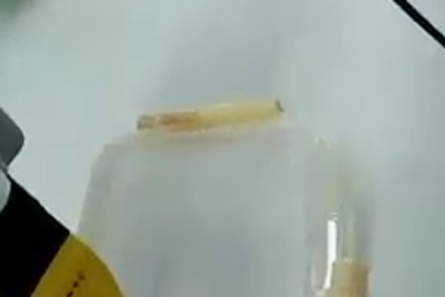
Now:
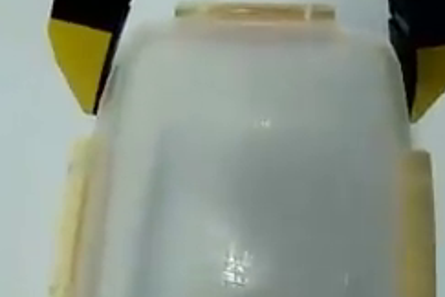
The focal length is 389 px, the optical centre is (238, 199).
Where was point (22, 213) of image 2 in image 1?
out of view
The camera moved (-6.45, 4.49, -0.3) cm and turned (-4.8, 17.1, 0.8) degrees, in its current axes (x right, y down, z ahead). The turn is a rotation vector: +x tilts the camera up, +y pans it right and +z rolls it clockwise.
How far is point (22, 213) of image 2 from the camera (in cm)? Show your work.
In image 1: out of view, so can't triangulate
Estimated depth ~ 19.6 cm
